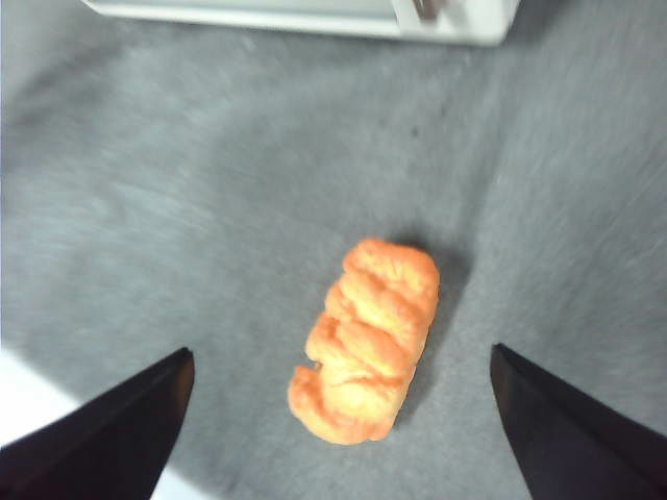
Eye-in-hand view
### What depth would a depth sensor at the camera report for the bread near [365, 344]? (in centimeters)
about 23.1 centimetres

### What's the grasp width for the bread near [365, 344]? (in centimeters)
about 5.6 centimetres

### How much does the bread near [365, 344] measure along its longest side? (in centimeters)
about 10.3 centimetres

